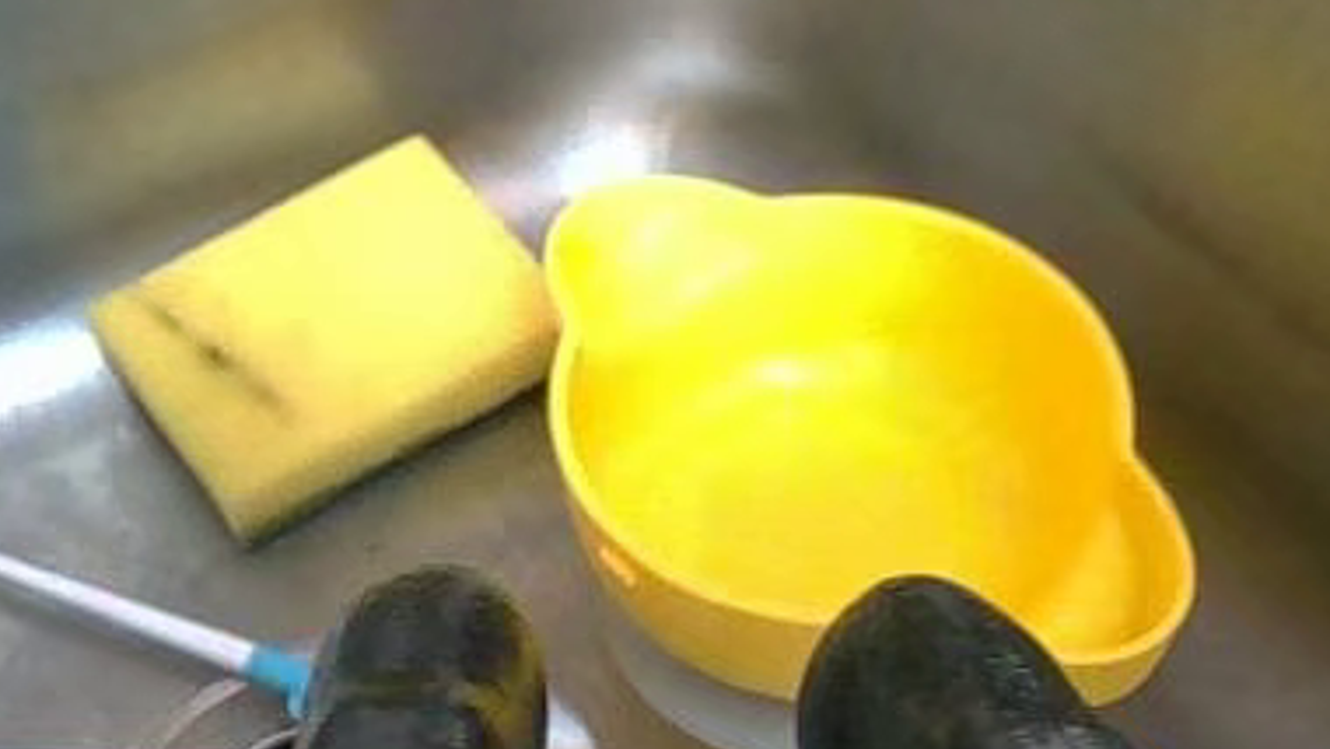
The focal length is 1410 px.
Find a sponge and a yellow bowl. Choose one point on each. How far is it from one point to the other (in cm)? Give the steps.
Sponge: at (369, 313), depth ≈ 30.7 cm
Yellow bowl: at (827, 393), depth ≈ 28.1 cm
Gap across the image ≈ 9.7 cm
Depth gap = 30.7 - 28.1 = 2.6 cm
Total distance = √(gap across the image² + depth gap²) = √(9.7² + 2.6²) = 10.0 cm
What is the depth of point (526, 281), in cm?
30.8
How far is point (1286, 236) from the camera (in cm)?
25.4
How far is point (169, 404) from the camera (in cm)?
30.3
